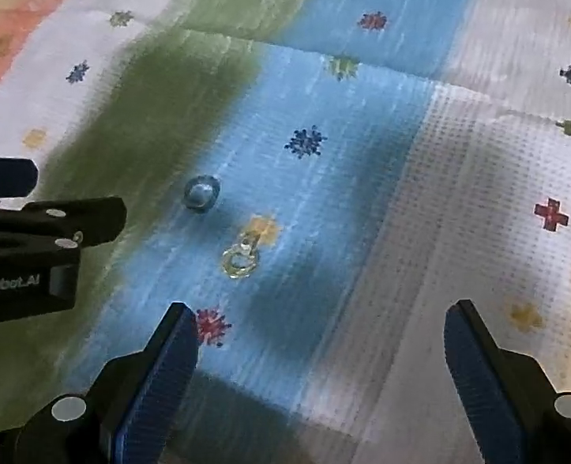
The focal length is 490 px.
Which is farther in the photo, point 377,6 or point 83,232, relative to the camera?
point 377,6

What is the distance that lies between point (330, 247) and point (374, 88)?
0.347 feet

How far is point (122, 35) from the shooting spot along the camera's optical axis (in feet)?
1.108

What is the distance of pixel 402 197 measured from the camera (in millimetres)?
246

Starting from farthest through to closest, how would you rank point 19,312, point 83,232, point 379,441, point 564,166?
1. point 564,166
2. point 379,441
3. point 83,232
4. point 19,312

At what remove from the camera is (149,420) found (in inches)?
3.47

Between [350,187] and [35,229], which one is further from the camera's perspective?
[350,187]

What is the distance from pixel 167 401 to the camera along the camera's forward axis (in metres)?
0.099

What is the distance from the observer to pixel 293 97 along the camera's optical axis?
0.289m

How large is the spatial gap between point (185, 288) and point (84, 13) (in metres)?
0.273

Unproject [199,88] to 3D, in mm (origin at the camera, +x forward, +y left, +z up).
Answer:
(303, 57, 92)

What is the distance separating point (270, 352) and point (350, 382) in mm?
40

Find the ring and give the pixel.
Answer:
(202, 191)

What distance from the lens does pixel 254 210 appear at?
0.258 metres

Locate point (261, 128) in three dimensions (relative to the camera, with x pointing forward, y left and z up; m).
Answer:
(0.282, 0.014, 0.061)

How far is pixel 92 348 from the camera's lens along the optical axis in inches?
9.15

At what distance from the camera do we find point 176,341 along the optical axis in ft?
0.351

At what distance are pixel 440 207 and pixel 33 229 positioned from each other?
0.189 metres
